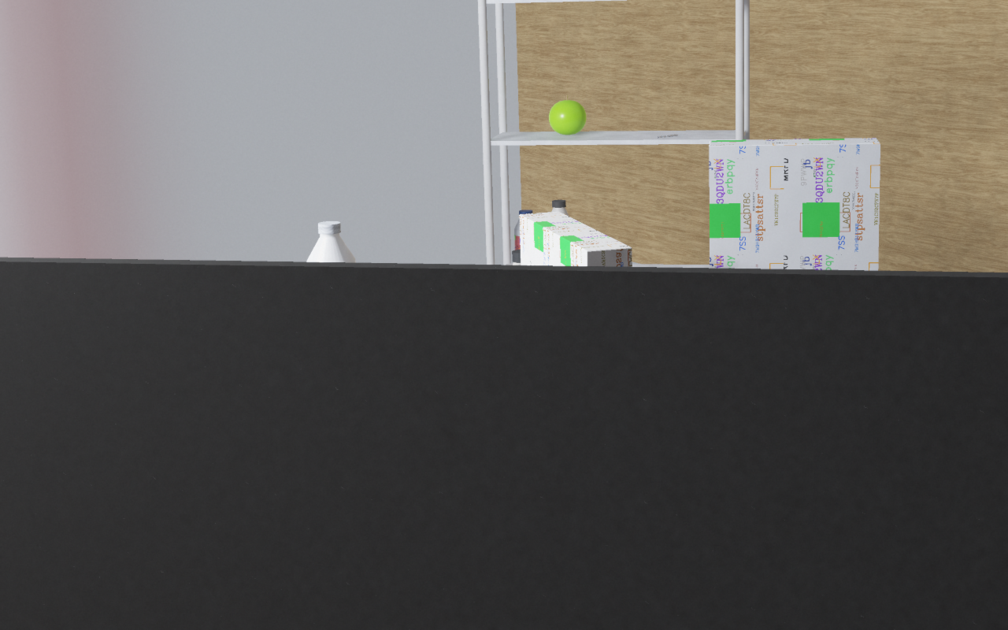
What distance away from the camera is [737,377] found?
133.9 centimetres

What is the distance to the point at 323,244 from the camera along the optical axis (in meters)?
2.238

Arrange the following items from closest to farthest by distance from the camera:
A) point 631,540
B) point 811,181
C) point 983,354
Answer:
point 983,354
point 631,540
point 811,181

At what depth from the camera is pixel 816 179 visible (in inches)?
77.91

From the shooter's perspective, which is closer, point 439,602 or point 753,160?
point 439,602

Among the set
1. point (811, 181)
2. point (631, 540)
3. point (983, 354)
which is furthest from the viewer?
point (811, 181)

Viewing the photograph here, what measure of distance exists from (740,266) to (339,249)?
21.84 inches

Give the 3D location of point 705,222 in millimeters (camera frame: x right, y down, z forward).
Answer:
(774, -354, 6387)

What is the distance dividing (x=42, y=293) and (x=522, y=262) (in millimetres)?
734

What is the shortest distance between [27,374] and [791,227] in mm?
932

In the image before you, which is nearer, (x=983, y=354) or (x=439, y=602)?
(x=983, y=354)

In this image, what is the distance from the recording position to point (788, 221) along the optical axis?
6.543ft

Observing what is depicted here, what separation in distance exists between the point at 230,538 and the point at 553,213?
72.6 centimetres

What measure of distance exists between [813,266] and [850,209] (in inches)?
3.17

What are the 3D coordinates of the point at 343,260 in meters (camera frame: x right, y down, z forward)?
(-0.215, -0.073, 2.235)

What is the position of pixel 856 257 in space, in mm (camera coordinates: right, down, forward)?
(421, -69, 1993)

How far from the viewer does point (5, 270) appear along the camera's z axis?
58.12 inches

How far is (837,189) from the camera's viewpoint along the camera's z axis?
6.490ft

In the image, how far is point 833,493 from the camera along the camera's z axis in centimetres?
134.1

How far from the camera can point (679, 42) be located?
6.367m

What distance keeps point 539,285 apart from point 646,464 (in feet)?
0.564

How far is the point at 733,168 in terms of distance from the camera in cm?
198.9
